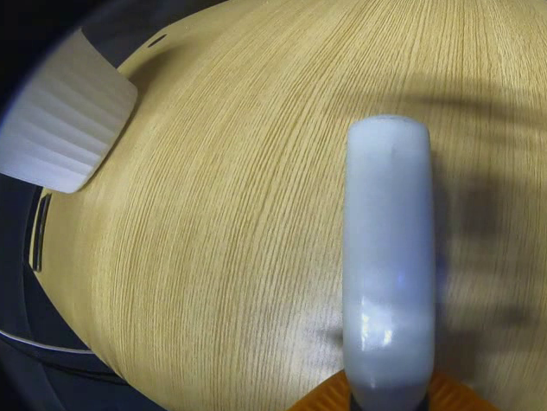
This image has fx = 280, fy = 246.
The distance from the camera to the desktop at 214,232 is 7.5 inches.
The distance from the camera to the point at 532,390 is 2.7 inches.
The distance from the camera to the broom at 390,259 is 3.5 inches.
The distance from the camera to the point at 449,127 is 5.6 inches.
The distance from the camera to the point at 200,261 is 7.4 inches.
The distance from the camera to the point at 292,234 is 6.4 inches.
